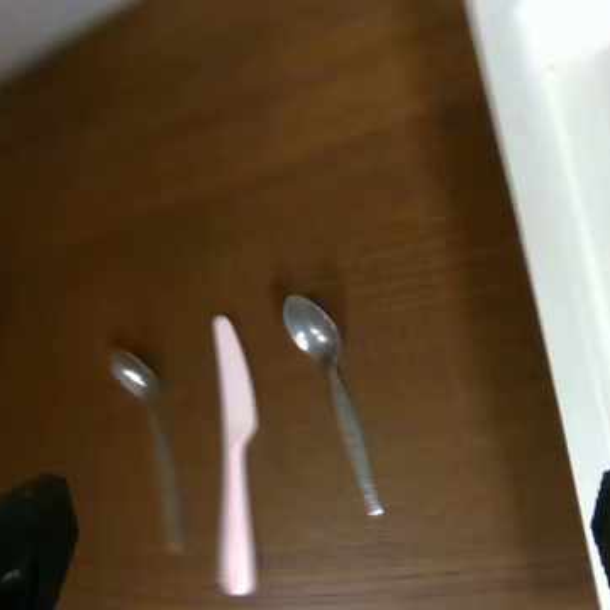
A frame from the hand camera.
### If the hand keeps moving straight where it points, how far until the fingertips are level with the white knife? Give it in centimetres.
17.3 cm

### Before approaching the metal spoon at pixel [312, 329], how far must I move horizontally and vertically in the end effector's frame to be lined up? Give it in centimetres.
left by 1.4 cm, down by 7.8 cm

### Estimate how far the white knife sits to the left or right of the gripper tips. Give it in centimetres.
left by 6.5 cm

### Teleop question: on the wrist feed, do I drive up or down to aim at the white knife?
down

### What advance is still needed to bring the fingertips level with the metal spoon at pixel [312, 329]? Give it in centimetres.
20.6 cm

